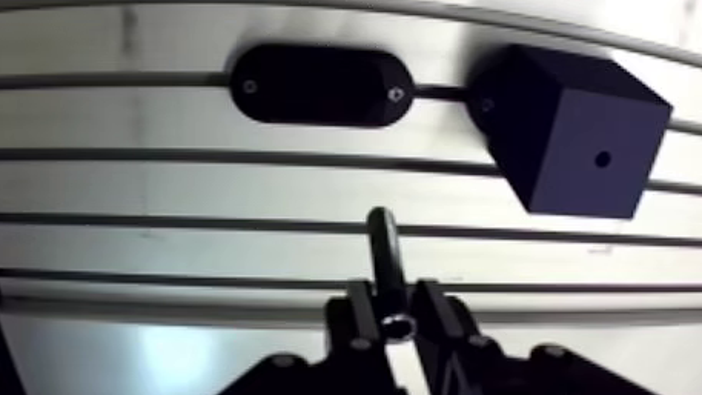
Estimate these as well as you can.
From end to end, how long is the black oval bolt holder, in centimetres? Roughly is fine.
about 11 cm
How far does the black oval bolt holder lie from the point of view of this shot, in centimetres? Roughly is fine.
about 31 cm
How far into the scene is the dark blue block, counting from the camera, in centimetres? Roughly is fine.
about 27 cm
